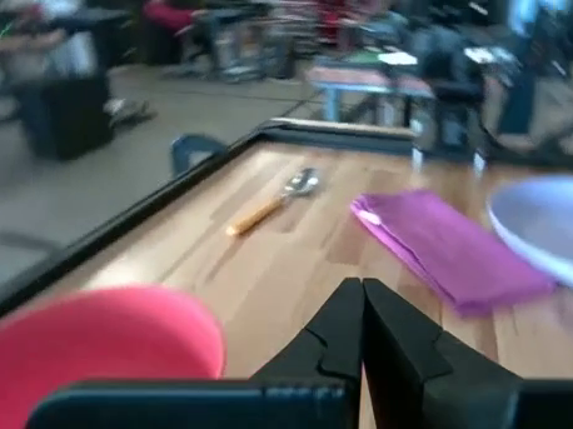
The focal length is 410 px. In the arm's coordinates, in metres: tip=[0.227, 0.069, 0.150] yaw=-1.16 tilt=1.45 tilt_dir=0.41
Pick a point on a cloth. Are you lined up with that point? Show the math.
Cloth: pixel (457, 257)
Where the gripper would land if lowered straight down: below the picture
Error right in the picture ≈ 0.128 m
Error up in the picture ≈ 0.280 m
Picture right, in the arm's axes = (cos(yaw), sin(yaw)) = (cos(-1.16), sin(-1.16)) = (0.399, -0.917)
Picture up, in the arm's axes = (-sin(yaw), cos(yaw)) = (0.917, 0.399)
Move = error right × picture right + error up × picture up = 0.128 × (0.399, -0.917) + 0.280 × (0.917, 0.399) = (0.308, -0.006) m
New position = tip + move = (0.227, 0.069) + (0.308, -0.006) = (0.535, 0.063) m
Length of the move = √(0.308² + (-0.006)²) = 0.308 m
Lined up (within 0.02 m)? 0.308 ≥ 0.02, so no
